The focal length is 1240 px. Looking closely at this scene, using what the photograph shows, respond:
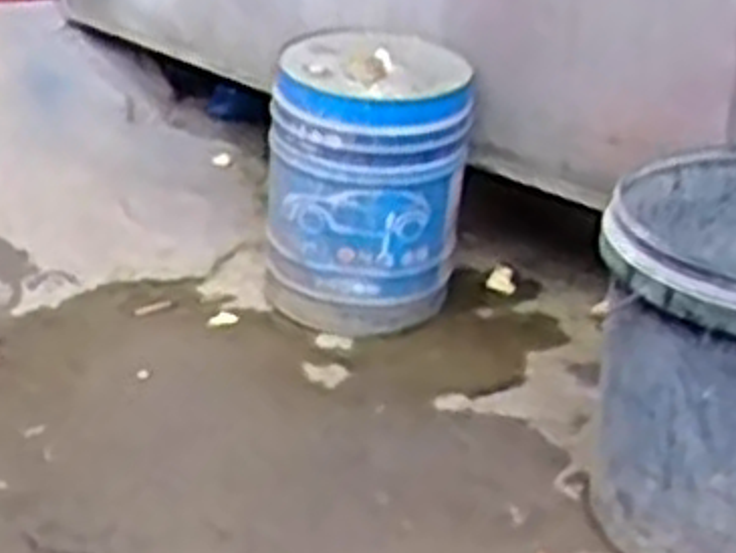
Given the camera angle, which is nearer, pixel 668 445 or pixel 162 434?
pixel 668 445

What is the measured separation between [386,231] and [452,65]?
0.870 ft

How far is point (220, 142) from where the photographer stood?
2358mm

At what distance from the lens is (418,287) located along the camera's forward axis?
5.769 ft

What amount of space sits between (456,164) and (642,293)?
580 millimetres

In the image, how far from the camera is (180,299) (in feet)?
6.082

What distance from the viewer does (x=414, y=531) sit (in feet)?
4.561

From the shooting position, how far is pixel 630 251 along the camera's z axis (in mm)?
1183

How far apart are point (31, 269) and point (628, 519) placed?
1015mm

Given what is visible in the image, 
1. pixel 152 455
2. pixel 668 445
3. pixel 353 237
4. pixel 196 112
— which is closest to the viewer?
pixel 668 445

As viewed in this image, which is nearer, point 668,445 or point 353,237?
point 668,445

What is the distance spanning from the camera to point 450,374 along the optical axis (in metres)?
1.778

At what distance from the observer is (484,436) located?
154.6 centimetres

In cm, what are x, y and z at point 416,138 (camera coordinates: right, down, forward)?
(6.1, -17.7, 161.2)

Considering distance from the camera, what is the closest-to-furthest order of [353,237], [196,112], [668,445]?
[668,445] < [353,237] < [196,112]

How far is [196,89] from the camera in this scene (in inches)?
97.50

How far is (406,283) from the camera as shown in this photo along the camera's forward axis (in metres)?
1.739

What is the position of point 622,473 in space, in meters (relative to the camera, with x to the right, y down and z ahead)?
(0.262, 0.204, 1.301)

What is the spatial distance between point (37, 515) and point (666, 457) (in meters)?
0.688

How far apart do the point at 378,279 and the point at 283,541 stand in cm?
49.0

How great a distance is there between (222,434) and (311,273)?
1.028 ft

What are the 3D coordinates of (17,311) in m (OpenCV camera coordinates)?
(-0.515, 0.051, 1.789)

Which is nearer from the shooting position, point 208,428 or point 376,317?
point 208,428
